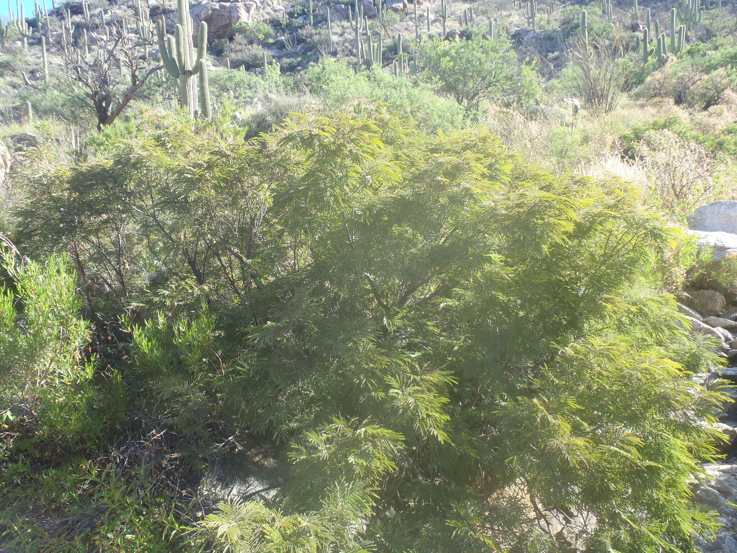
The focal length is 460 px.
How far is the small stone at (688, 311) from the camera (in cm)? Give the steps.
Edges: (677, 306), (702, 317)
True span ~ 34.0 cm
Span in the image = sqrt((702 - 677)**2 + (317 - 306)**2) = 27 px
Distance = focal length * true span / span in the image = 460 * 34.0 / 27 = 579.3 cm
